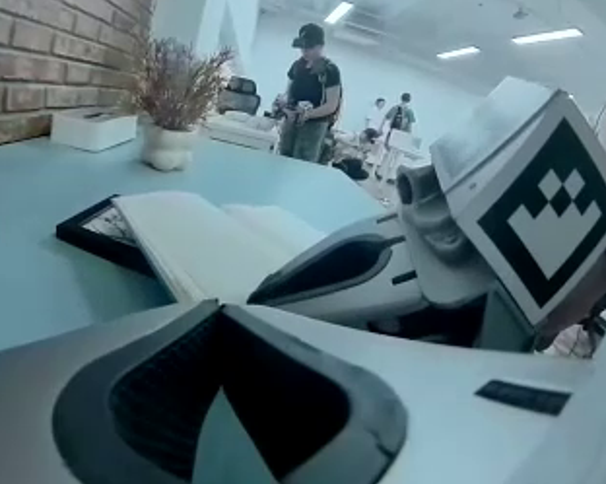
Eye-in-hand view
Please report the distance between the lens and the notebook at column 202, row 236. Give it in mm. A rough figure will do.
Roughly 279 millimeters from the viewpoint.
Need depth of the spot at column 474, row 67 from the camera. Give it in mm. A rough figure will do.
Roughly 4675 millimeters from the viewpoint.
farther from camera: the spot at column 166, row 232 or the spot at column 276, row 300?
The spot at column 166, row 232 is more distant.
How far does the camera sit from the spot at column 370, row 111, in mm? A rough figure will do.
I'd say 4387 millimeters.
